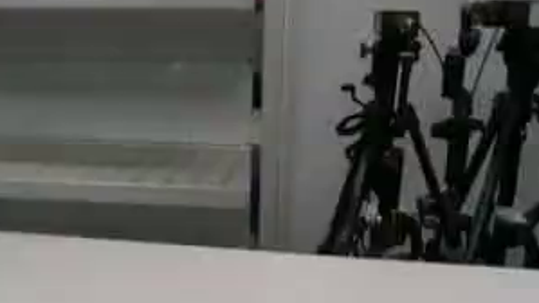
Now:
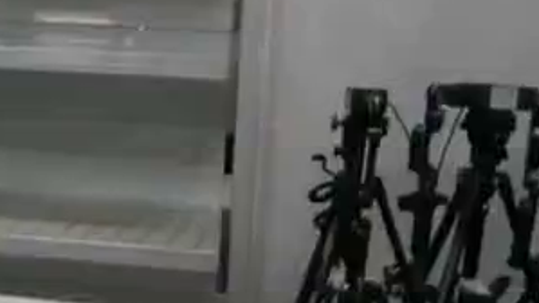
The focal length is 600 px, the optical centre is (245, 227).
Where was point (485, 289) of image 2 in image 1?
[522, 217]
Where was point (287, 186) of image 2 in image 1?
[316, 119]
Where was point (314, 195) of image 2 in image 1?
[343, 127]
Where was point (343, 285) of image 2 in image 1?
[375, 218]
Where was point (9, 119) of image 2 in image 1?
[28, 63]
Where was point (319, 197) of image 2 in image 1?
[349, 129]
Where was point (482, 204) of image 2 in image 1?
[519, 130]
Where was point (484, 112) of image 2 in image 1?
[521, 32]
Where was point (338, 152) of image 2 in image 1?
[367, 81]
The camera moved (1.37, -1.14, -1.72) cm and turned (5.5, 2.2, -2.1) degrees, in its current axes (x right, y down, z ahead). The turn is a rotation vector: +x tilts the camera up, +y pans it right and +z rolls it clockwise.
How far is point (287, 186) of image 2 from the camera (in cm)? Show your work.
Same point in image 1: (316, 119)
Lens distortion: small
Without the rotation = (316, 119) rotated by (-5.5, -2.2, 2.1) degrees = (295, 180)
Shift in x = 295 - 287 = 8 px, too small to triangulate
Depth by eye ≈ 161.8 cm
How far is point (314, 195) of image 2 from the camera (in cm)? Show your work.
Same point in image 1: (343, 127)
Lens distortion: small
Without the rotation = (343, 127) rotated by (-5.5, -2.2, 2.1) degrees = (321, 189)
Shift in x = 321 - 314 = 7 px, too small to triangulate
Depth by eye ≈ 139.5 cm
